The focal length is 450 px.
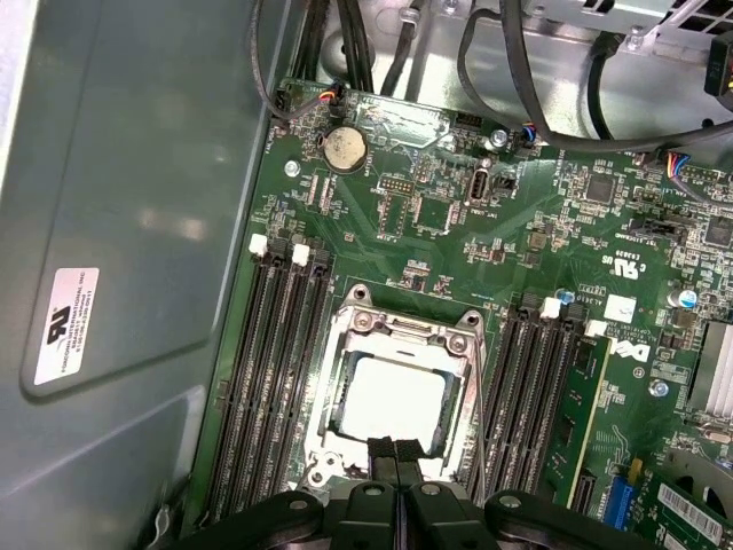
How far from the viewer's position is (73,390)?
4.99 inches

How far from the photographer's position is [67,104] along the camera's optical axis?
0.332 ft

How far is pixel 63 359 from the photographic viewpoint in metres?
0.119

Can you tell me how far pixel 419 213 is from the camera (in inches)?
8.64

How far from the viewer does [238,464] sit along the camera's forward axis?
22.4cm

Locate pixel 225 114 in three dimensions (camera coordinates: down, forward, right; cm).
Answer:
(-6.7, 18.1, -5.7)

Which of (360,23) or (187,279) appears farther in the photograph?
(360,23)

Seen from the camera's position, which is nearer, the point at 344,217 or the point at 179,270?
the point at 179,270

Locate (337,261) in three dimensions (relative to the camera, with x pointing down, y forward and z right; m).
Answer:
(-0.009, 0.223, -0.014)

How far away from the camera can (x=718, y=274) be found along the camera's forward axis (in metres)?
0.210

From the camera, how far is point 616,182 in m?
0.213

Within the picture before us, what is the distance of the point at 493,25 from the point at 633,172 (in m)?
0.101

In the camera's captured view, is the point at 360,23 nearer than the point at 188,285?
No

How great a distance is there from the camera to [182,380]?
19.8cm

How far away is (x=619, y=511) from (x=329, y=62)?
26.1 centimetres

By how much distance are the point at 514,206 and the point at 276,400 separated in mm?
149

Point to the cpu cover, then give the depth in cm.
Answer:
(403, 335), 21.5 cm

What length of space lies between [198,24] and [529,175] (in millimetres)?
153

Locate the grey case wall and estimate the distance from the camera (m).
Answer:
[127,229], 0.135 m
